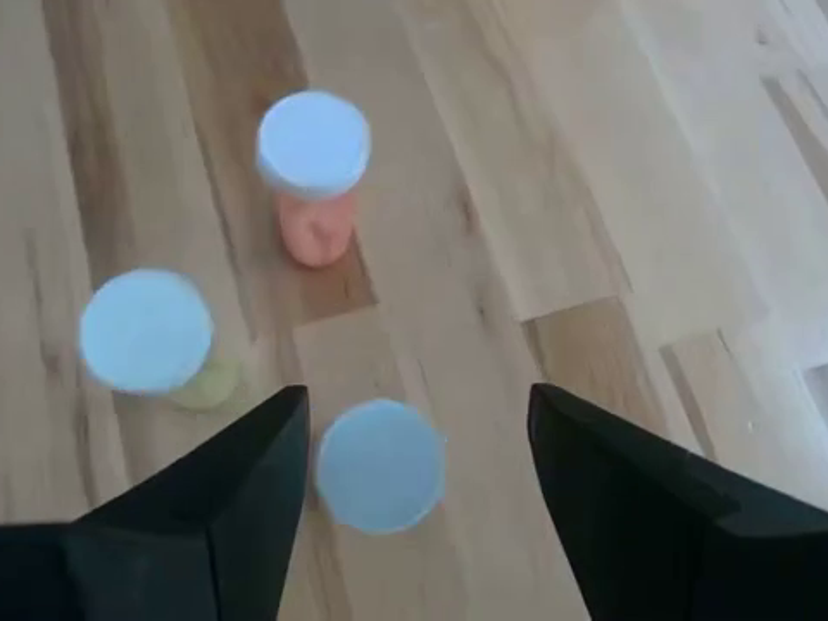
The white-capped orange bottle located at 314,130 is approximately 2.2 cm in width.
